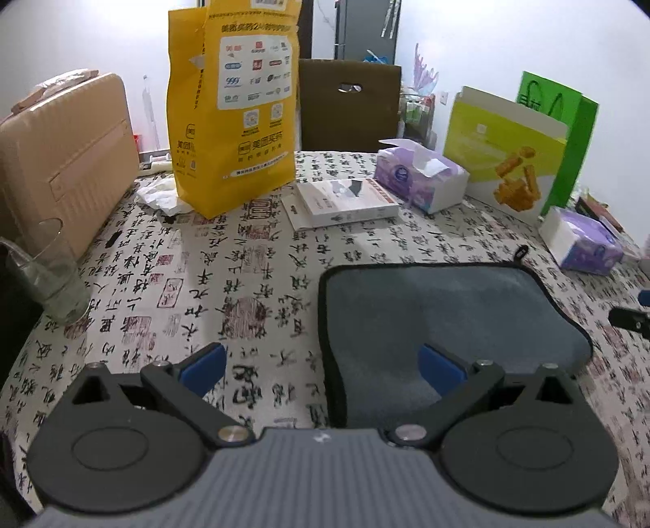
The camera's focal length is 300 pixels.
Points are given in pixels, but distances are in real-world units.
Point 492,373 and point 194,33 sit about 41 cm from each other.
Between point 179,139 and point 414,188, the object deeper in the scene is point 414,188.
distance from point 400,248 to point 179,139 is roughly 35 cm
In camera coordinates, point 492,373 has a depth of 8 cm.
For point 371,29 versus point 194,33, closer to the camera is point 194,33.
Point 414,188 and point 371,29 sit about 280 cm from each other.
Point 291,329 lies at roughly 29 cm from the camera.
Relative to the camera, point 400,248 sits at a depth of 38 cm.
